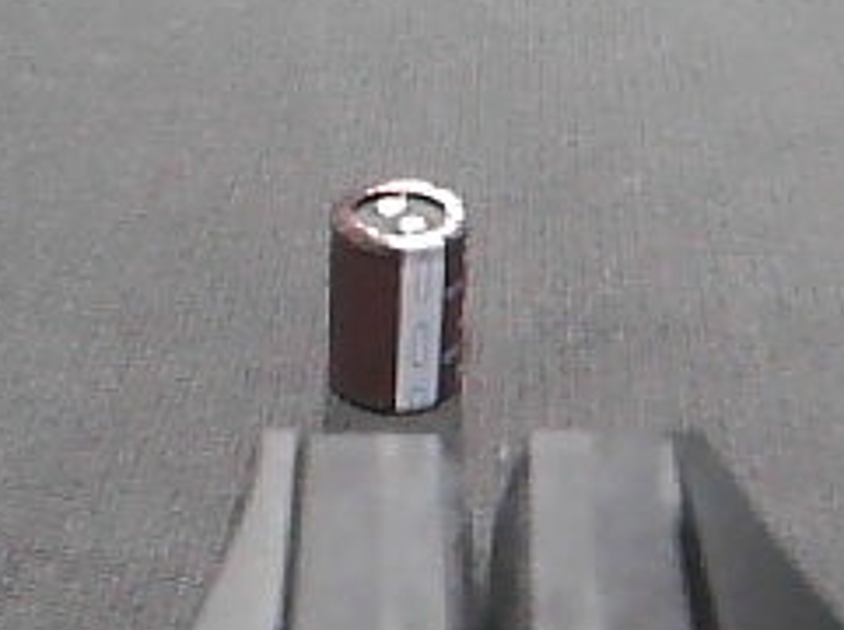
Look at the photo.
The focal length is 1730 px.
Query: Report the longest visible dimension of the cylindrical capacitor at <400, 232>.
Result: 5.0 cm
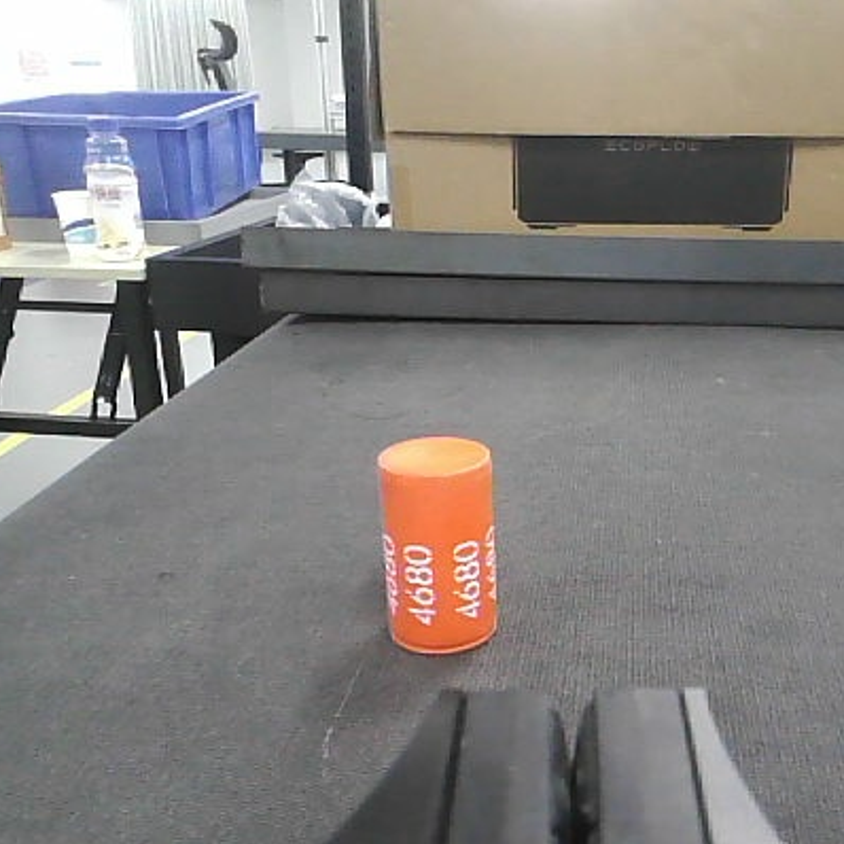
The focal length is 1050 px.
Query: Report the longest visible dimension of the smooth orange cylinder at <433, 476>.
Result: 8.8 cm
